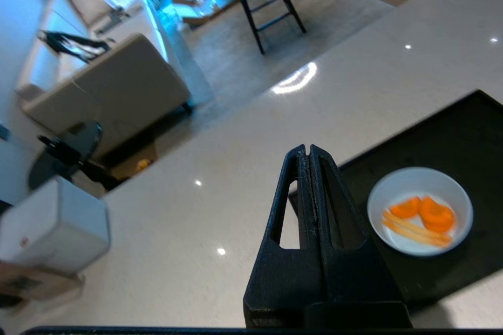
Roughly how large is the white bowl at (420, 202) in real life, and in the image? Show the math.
Real size ≈ 12.2 cm
Endpoints: (420, 167), (420, 256)
Apparent size = 256 - 167 = 89 px
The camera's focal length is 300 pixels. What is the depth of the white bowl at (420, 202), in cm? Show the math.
Depth = focal length * real size / apparent size = 300 * 12.2 / 89 = 41.1 cm
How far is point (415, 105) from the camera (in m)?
0.551
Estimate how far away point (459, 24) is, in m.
0.627
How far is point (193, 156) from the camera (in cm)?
69.5
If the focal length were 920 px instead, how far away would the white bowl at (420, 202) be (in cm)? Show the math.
Depth = focal length * real size / apparent size = 920 * 12.2 / 89 = 126.1 cm
